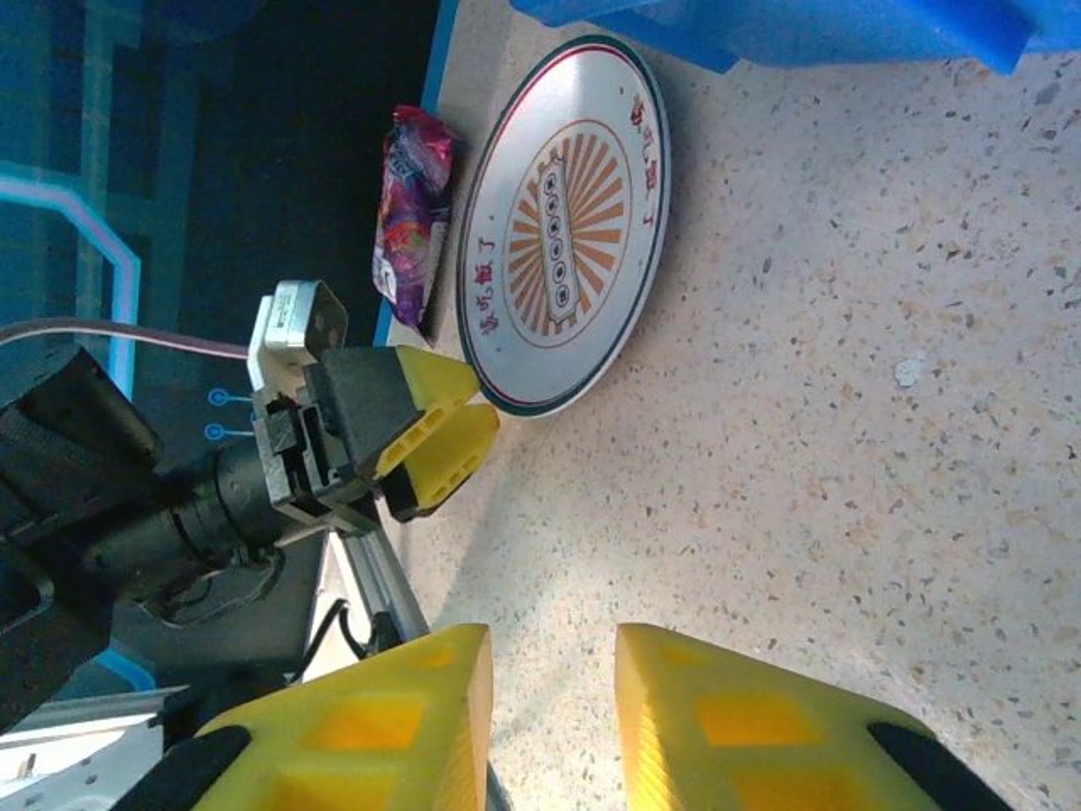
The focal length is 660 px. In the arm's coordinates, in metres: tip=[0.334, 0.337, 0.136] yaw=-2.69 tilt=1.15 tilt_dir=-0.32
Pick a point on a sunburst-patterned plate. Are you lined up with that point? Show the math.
Sunburst-patterned plate: pixel (568, 195)
Spot straight below the gripper: (995, 613)
Gap right in the picture: about -0.163 m
Gap up in the picture: about 0.193 m
Picture right, in the arm's axes = (cos(yaw), sin(yaw)) = (cos(-2.69), sin(-2.69)) = (-0.900, -0.436)
Picture up, in the arm's axes = (-sin(yaw), cos(yaw)) = (0.436, -0.900)
Move = gap right * picture right + gap up * picture up = -0.163 * (-0.900, -0.436) + 0.193 * (0.436, -0.900) = (0.231, -0.103) m
Target = tip + move = (0.334, 0.337) + (0.231, -0.103) = (0.565, 0.234) m
Length of the move = sqrt(0.231^2 + (-0.103)^2) = 0.253 m
Lined up (within 0.02 m)? 0.253 >= 0.02, so no
